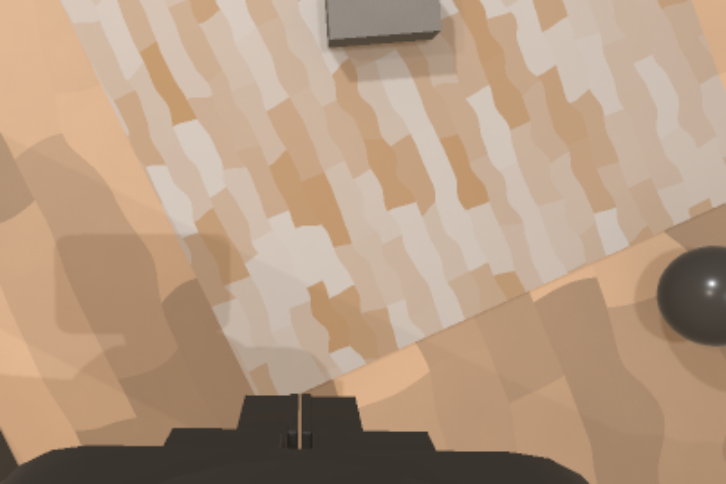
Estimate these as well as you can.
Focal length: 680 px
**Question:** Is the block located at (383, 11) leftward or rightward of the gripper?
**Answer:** right

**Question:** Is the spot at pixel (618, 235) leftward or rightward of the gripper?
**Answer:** right

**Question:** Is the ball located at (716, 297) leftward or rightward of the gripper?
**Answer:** right

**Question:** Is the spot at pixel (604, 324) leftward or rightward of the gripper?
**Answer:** right

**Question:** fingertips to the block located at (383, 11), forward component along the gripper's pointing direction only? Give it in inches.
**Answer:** 5.2

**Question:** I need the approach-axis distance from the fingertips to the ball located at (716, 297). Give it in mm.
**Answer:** 112

